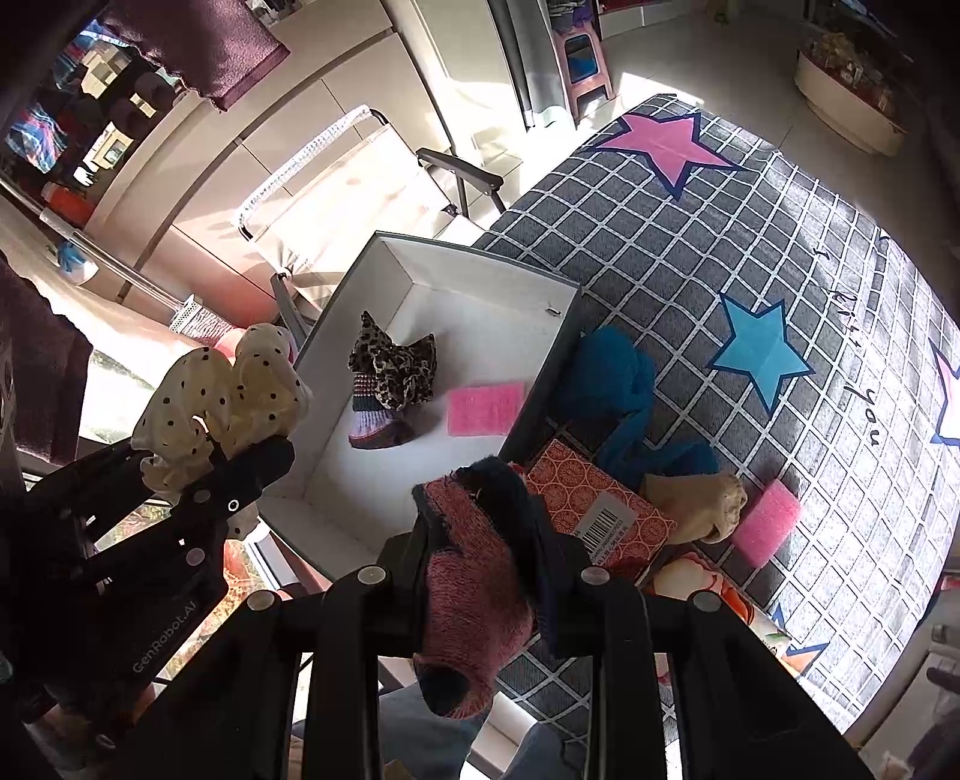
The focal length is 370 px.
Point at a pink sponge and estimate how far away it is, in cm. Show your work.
Location: (485, 408)
Edge pixels: (485, 384), (485, 435)
Size in pixels = 435 - 384 = 51 px
True size: about 4.6 cm
Distance from the camera = focal length * true size / size in pixels = 370 * 4.6 / 51 = 33.4 cm
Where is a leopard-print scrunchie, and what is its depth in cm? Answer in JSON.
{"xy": [393, 366], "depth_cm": 31.0}
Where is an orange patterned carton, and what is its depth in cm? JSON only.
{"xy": [600, 510], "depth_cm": 16.6}
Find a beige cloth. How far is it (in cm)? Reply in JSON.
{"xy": [696, 504], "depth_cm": 22.1}
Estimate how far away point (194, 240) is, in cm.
72.0
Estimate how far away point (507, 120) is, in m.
1.097
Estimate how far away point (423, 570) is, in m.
0.082
